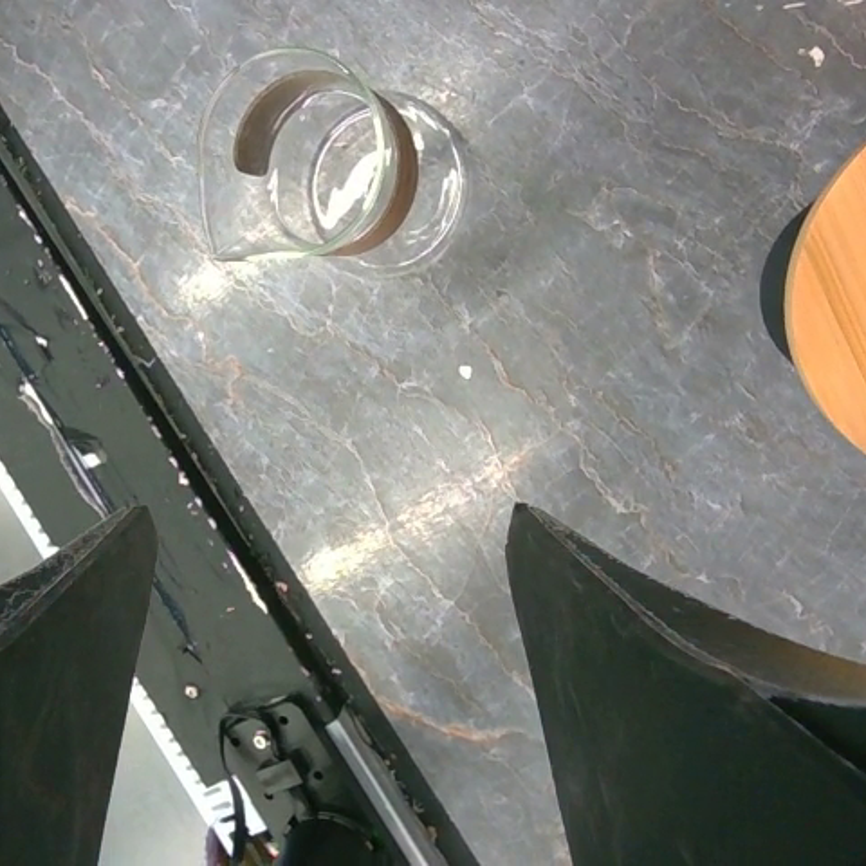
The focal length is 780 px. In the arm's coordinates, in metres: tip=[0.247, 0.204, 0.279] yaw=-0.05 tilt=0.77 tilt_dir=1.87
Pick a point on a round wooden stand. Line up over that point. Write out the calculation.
Round wooden stand: at (848, 345)
Going straight down, the gripper lands at: (497, 382)
Offset right in the image ≈ 0.118 m
Offset up in the image ≈ 0.029 m
Image right, in the arm's axes = (cos(yaw), sin(yaw)) = (cos(-0.05), sin(-0.05)) = (0.999, -0.050)
Image up, in the arm's axes = (-sin(yaw), cos(yaw)) = (0.050, 0.999)
Move = offset right × image right + offset up × image up = 0.118 × (0.999, -0.050) + 0.029 × (0.050, 0.999) = (0.119, 0.023) m
Goal = tip + move = (0.247, 0.204) + (0.119, 0.023) = (0.366, 0.227) m
Distance to move = √(0.119² + 0.023²) = 0.121 m
Lined up already (within 0.02 m)? 0.121 ≥ 0.02, so no
